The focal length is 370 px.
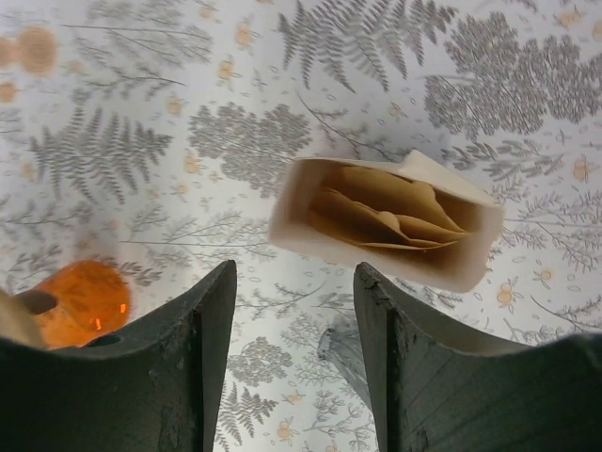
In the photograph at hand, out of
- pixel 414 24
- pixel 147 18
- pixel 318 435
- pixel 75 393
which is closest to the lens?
pixel 75 393

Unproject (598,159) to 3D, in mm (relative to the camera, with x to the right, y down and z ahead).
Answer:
(266, -60, 324)

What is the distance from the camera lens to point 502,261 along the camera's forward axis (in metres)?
0.348

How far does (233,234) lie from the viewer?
1.229ft

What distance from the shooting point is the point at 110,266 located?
0.396 m

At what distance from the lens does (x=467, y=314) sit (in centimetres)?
36.0

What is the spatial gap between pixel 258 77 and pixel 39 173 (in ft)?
0.842

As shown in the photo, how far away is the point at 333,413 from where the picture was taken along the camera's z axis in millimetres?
393

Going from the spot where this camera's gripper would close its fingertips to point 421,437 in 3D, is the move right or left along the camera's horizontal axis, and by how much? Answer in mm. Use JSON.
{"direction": "right", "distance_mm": 28}

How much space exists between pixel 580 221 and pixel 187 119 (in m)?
0.382

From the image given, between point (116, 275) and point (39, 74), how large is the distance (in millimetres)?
219

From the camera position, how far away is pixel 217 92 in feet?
1.160

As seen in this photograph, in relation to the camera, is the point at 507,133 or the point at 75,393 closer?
the point at 75,393

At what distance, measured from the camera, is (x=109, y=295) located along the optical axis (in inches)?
15.76

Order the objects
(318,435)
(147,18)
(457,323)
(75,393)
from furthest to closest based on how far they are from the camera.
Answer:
(318,435)
(147,18)
(457,323)
(75,393)

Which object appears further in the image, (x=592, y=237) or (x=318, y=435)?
(x=318, y=435)

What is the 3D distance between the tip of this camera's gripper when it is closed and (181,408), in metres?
0.076

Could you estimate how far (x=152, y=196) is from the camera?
37.8 centimetres

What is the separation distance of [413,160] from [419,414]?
0.183 meters

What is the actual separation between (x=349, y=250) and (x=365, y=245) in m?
0.017

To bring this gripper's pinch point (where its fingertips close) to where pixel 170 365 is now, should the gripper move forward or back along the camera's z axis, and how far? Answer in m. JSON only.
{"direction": "back", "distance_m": 0.075}

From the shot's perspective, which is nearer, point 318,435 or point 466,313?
point 466,313

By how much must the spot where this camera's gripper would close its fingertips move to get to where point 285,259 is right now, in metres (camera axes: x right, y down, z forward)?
(-0.012, 0.015, 0.223)

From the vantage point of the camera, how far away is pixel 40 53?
1.206 feet

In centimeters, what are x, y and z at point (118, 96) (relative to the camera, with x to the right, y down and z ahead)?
(-18.1, -13.1, 36.6)

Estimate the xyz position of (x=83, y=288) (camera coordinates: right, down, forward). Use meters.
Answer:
(-0.238, 0.067, 0.403)

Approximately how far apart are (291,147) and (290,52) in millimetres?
87
